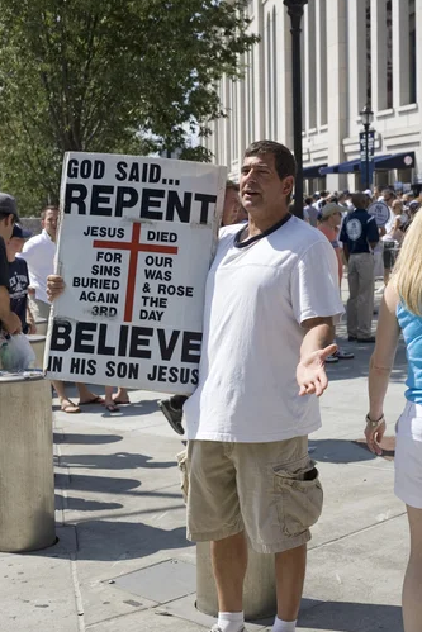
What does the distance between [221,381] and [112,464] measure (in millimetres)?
3992

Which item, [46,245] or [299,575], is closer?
[299,575]

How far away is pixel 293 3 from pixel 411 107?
3116 centimetres

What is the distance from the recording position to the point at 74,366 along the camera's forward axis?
453cm

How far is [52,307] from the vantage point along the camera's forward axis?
4.60 metres

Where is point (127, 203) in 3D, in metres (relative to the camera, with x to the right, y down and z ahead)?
(-0.37, -0.50, 4.51)

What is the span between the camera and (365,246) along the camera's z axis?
45.3 ft

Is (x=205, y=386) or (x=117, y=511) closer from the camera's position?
(x=205, y=386)

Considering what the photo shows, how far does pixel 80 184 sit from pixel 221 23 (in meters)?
12.5

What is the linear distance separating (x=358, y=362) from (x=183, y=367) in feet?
27.5

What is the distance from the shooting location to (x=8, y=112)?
16314 millimetres

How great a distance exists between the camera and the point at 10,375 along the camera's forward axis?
5773 mm

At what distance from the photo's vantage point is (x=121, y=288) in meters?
4.52

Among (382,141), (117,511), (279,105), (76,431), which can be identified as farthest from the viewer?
(279,105)

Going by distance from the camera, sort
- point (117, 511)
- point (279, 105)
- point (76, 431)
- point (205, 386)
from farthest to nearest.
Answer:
point (279, 105) → point (76, 431) → point (117, 511) → point (205, 386)

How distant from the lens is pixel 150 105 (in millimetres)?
15843

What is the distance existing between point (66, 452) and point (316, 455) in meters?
2.02

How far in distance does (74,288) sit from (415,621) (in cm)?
203

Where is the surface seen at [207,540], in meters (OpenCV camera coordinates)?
(-0.02, 0.90, 4.06)

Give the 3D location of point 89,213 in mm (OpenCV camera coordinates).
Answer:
(-547, -461, 4538)

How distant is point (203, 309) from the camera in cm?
434

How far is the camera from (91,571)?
17.4 feet

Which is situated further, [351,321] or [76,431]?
[351,321]
